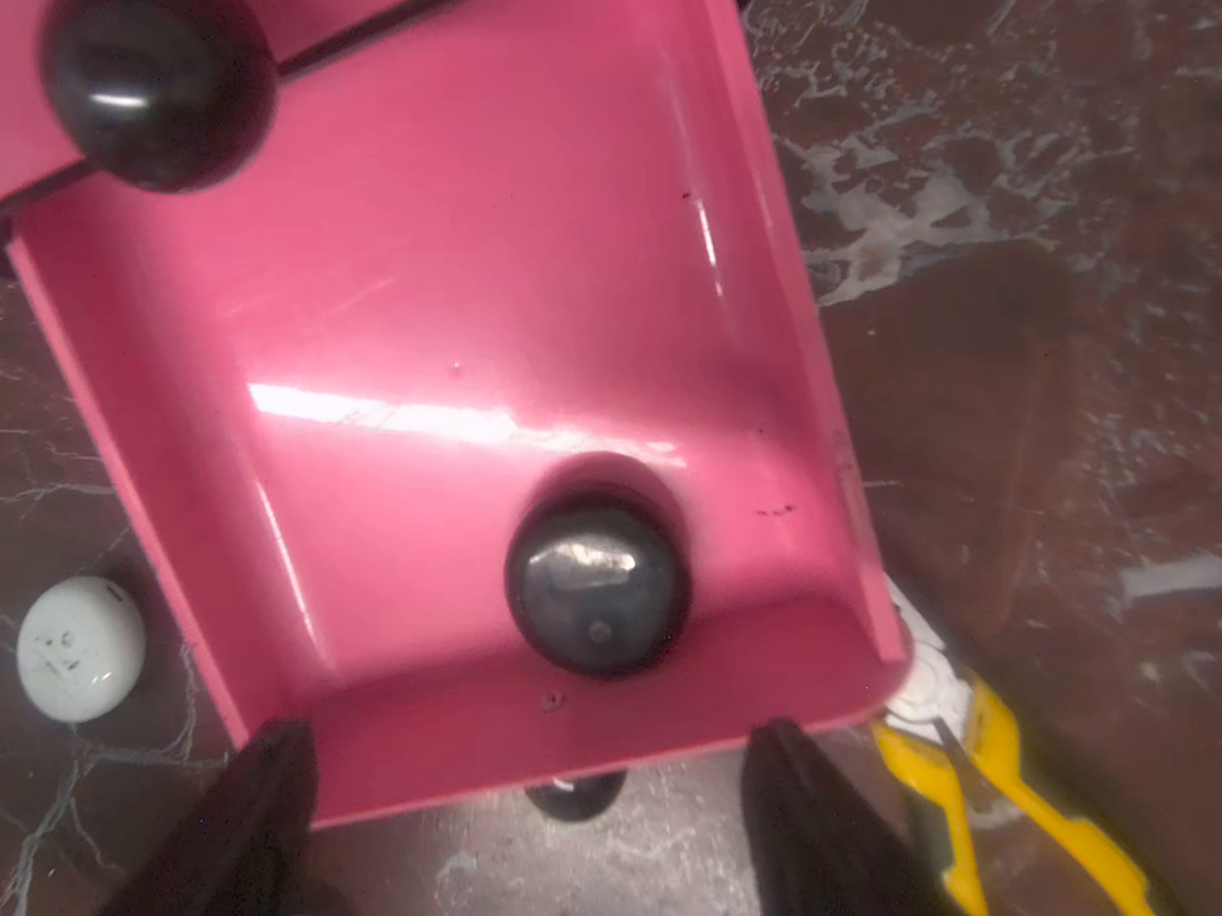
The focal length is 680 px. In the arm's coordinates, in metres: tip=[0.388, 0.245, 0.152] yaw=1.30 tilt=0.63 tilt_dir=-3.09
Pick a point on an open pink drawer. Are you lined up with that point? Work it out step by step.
Open pink drawer: at (462, 270)
Spot straight below the gripper: (599, 622)
Offset right in the image ≈ -0.033 m
Offset up in the image ≈ 0.083 m
Image right, in the arm's axes = (cos(yaw), sin(yaw)) = (cos(1.30), sin(1.30)) = (0.267, 0.964)
Image up, in the arm's axes = (-sin(yaw), cos(yaw)) = (-0.964, 0.267)
Move = offset right · image right + offset up · image up = -0.033 · (0.267, 0.964) + 0.083 · (-0.964, 0.267) = (-0.089, -0.010) m
New position = tip + move = (0.388, 0.245) + (-0.089, -0.010) = (0.299, 0.235) m
Distance to move = √((-0.089)² + (-0.010)²) = 0.090 m
Lined up (within 0.02 m)? 0.090 ≥ 0.02, so no
